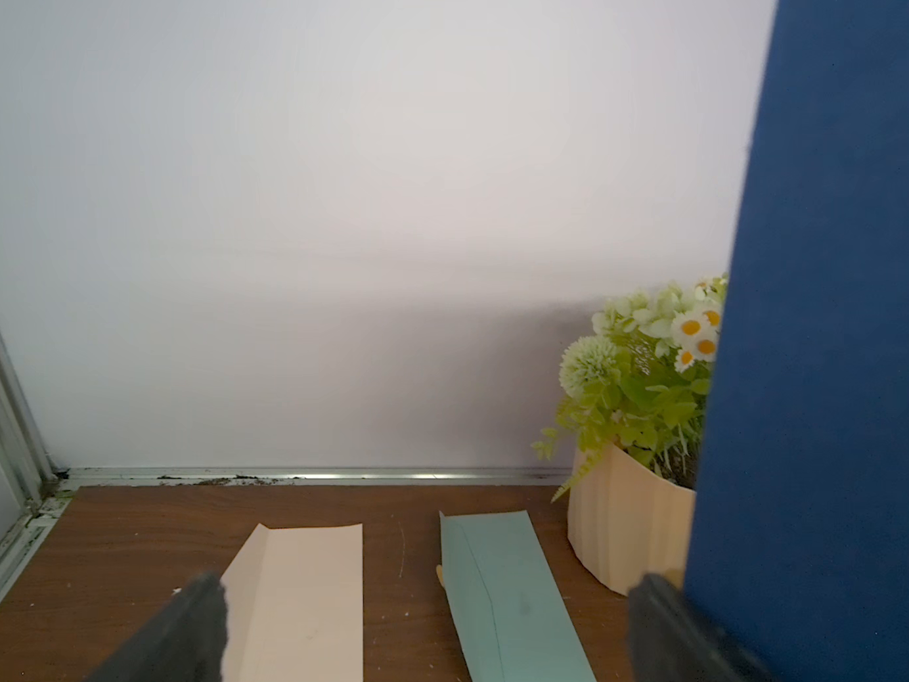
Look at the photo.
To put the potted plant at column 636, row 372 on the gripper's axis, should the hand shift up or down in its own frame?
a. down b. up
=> a
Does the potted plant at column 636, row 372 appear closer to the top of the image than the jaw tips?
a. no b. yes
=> b
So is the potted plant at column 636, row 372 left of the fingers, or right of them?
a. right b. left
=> a
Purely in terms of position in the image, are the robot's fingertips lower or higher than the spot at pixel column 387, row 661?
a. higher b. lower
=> a
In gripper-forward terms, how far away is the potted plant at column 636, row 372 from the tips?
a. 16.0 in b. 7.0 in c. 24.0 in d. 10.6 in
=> d
